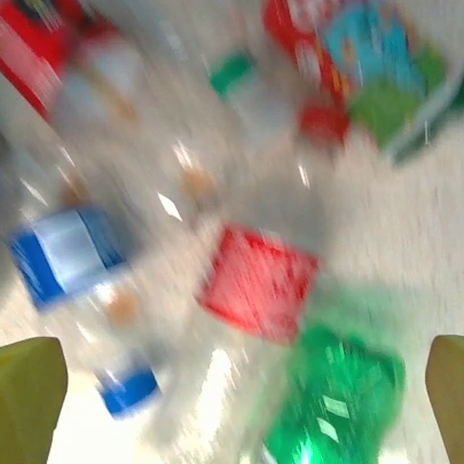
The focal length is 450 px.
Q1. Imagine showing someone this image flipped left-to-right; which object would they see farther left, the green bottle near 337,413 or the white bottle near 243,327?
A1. the green bottle

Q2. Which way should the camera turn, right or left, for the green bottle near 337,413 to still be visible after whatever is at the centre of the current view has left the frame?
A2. right

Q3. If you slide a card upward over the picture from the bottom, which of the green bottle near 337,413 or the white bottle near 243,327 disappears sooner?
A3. the green bottle

